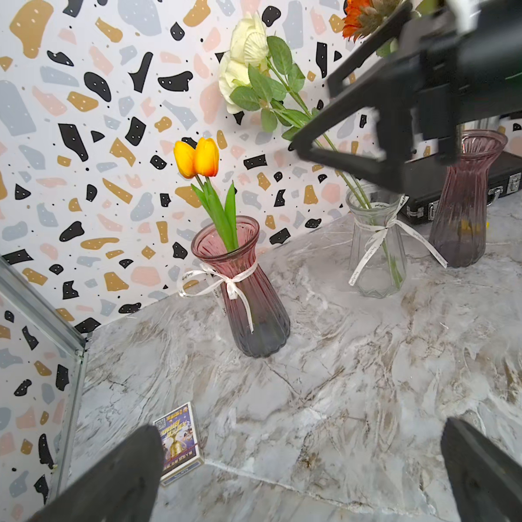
> How far is the orange tulip at (207, 167) displaced sideways from the gripper fingers, in cm?
12 centimetres left, more or less.
> Give the along-axis distance from the fingertip plane to the orange tulip at (207, 167). (in cm)
Still 31 centimetres.
